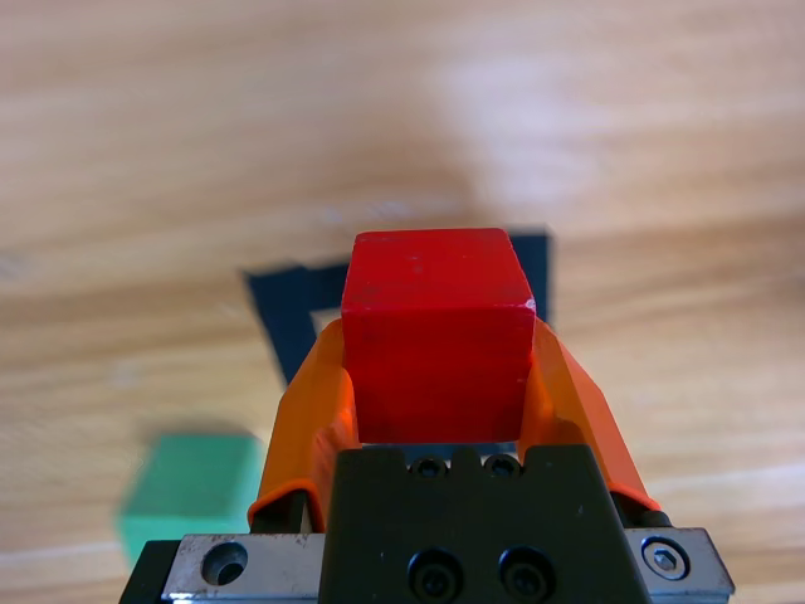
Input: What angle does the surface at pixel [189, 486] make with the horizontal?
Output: approx. 90°
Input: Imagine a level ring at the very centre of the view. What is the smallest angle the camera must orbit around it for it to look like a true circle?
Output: approx. 30°
